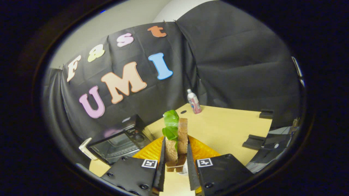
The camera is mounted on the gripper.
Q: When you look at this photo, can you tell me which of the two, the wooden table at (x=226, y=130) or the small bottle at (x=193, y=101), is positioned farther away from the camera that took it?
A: small bottle
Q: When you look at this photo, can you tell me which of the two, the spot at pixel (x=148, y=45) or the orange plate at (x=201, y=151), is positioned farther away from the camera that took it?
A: spot at pixel (x=148, y=45)
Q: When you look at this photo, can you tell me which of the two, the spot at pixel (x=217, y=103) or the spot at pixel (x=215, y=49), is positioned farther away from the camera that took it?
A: spot at pixel (x=217, y=103)
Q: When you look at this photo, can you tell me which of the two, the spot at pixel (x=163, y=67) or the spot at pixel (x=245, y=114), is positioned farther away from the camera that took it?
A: spot at pixel (x=163, y=67)
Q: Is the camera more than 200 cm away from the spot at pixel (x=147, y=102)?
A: nope
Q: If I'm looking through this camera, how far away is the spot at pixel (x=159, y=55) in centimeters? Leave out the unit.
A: 81.2
